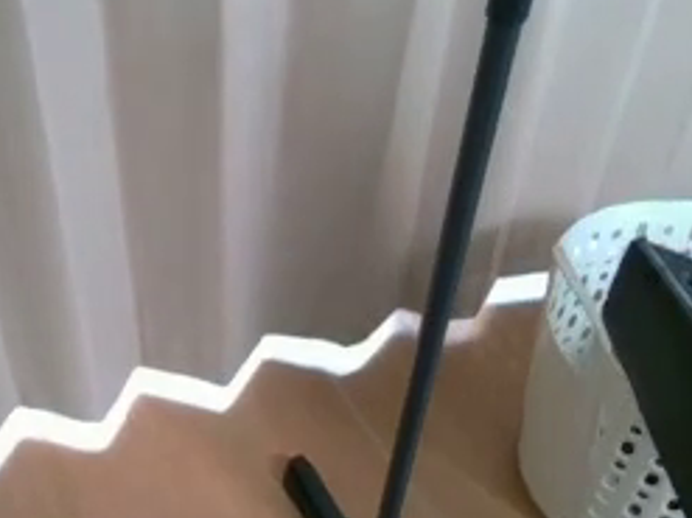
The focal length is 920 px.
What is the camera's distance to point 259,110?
1056 mm

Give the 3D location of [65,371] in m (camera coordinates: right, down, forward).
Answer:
(-0.355, 0.142, 1.120)

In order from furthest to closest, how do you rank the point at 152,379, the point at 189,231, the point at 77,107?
1. the point at 152,379
2. the point at 189,231
3. the point at 77,107

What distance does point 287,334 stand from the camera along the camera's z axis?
1364mm

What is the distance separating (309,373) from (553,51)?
0.550m

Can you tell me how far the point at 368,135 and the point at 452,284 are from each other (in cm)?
43.7

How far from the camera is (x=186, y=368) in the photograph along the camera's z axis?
125.8 cm

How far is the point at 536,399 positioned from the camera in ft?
3.766

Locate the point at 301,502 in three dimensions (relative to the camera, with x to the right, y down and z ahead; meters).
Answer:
(-0.058, 0.315, 1.166)

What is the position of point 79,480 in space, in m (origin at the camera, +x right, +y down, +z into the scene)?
(-0.352, 0.294, 1.164)

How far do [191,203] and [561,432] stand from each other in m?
0.504

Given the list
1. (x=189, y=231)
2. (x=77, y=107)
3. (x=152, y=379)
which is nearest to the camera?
(x=77, y=107)

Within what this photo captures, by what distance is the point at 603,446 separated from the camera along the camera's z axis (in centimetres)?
102.3

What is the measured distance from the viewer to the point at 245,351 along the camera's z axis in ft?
4.212

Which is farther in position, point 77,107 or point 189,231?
point 189,231

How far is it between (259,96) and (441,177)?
0.337 m

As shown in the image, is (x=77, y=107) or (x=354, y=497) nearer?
(x=77, y=107)

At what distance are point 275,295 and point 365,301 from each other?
0.132 metres

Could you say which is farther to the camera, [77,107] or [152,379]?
[152,379]

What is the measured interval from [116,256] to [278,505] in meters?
0.387

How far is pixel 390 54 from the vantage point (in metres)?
1.082

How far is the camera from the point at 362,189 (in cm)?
120.0

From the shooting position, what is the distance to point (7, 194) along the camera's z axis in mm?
944
